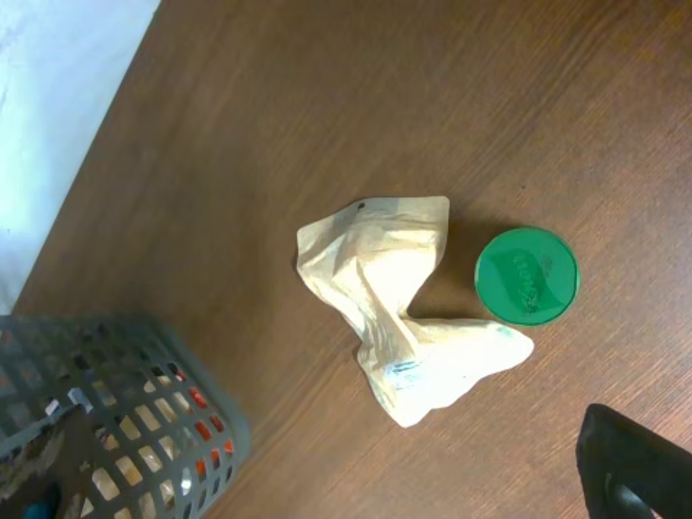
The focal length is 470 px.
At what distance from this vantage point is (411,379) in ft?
1.247

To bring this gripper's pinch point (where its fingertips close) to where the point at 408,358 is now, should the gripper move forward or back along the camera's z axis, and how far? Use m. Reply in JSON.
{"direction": "forward", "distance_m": 0.270}

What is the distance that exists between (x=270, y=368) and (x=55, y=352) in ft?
0.649

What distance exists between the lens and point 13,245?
59.6cm

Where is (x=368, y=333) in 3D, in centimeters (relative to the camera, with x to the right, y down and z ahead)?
(2.0, 6.8, 42.9)

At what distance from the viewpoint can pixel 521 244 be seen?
12.27 inches

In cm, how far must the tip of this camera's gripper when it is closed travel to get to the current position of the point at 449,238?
33.5

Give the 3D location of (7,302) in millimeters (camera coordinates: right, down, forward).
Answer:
(-475, 60, 646)

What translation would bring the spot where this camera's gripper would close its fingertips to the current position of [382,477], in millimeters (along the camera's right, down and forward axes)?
(36, 175, 353)

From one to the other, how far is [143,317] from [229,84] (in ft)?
0.898

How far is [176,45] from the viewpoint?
1.710 ft

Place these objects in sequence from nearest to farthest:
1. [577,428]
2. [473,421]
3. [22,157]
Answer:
[577,428], [473,421], [22,157]

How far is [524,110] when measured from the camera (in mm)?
384

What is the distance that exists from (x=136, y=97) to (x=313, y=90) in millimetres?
236

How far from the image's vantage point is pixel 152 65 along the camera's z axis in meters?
0.537

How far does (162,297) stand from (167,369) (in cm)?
10.6

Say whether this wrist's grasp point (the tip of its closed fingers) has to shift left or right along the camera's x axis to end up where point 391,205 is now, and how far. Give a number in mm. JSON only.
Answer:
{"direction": "right", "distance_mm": 42}

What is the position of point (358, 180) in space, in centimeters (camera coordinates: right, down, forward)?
(1.1, -7.4, 44.3)

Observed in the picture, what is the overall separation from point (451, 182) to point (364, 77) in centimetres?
13.1

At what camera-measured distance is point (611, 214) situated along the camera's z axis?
362 mm

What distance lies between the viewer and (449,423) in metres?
0.420

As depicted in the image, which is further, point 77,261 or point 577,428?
point 77,261

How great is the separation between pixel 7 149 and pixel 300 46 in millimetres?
349

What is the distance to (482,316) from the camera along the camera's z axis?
0.404 metres

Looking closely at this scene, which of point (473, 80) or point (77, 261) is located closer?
point (473, 80)

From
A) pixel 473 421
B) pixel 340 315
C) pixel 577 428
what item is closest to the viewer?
pixel 577 428

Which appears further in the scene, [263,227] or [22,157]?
[22,157]
